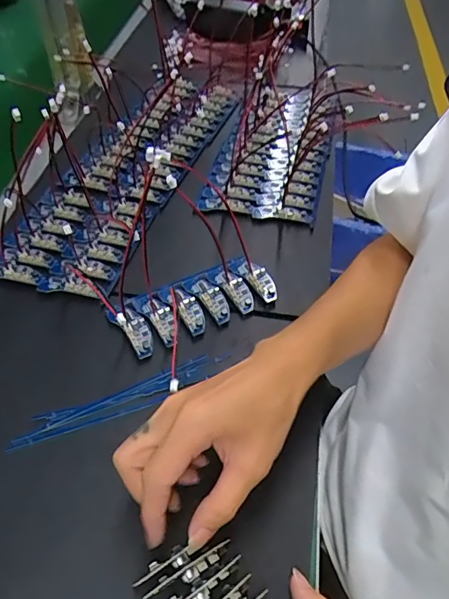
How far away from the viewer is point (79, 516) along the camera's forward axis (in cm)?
31.6

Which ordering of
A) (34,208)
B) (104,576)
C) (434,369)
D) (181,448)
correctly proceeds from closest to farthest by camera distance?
1. (181,448)
2. (104,576)
3. (434,369)
4. (34,208)

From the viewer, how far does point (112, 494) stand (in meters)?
0.322

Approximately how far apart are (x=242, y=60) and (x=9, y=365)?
1.896 feet

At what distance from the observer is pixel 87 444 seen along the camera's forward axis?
13.69 inches

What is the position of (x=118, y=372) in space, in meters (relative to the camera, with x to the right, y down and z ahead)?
(-0.093, 0.065, 0.404)

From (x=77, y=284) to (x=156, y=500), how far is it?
0.831 ft

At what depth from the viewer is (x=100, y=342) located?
0.421m

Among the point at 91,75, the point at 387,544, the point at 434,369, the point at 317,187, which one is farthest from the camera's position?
the point at 91,75

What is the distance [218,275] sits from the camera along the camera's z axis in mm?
469

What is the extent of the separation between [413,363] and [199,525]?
0.206 metres

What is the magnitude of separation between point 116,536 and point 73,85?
61.0 centimetres

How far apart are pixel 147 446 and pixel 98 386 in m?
0.143

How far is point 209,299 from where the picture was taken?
0.445 metres

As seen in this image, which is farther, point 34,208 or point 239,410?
point 34,208

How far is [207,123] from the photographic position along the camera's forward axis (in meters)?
0.682

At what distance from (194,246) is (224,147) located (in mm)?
152

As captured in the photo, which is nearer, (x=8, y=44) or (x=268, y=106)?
(x=268, y=106)

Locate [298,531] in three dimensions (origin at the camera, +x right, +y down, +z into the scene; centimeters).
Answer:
(5.3, 16.6, 31.6)

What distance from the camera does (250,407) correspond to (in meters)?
0.280

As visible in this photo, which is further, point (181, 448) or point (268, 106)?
point (268, 106)

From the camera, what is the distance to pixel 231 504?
26.7 centimetres

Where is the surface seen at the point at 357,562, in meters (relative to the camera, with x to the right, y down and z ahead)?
(0.123, 0.243, 0.407)
